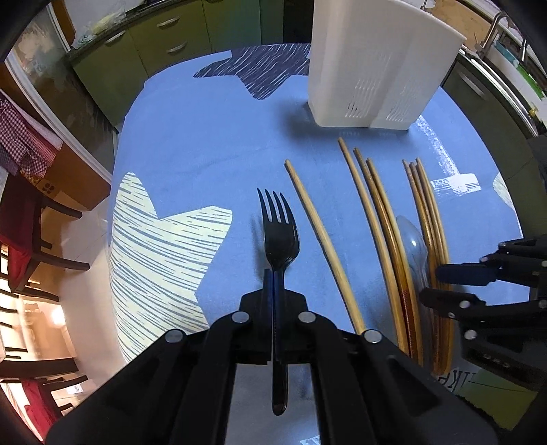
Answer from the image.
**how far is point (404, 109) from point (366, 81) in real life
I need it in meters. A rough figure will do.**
About 0.07m

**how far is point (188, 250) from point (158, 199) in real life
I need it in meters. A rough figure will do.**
About 0.06m

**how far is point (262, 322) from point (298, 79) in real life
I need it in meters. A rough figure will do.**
About 0.29m

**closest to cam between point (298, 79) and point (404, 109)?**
Point (404, 109)

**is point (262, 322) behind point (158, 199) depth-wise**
Nope

